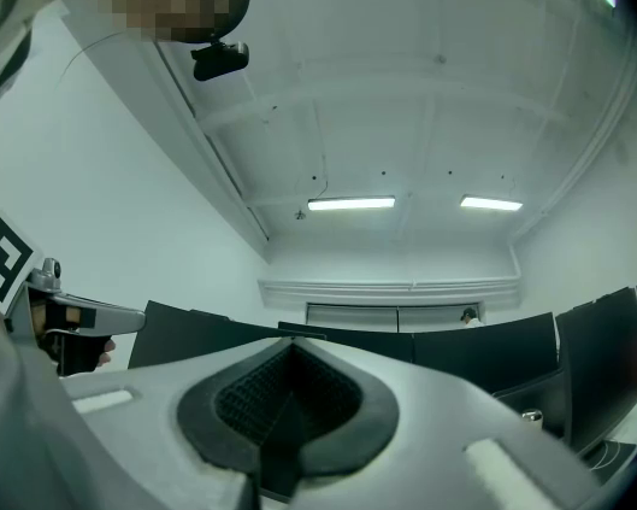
depth to point (401, 151) = 2.28 metres
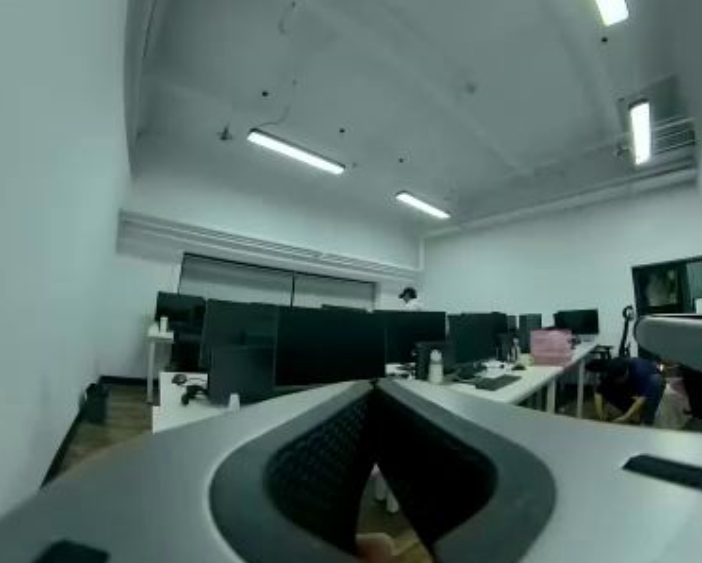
depth to point (380, 80) = 2.50 metres
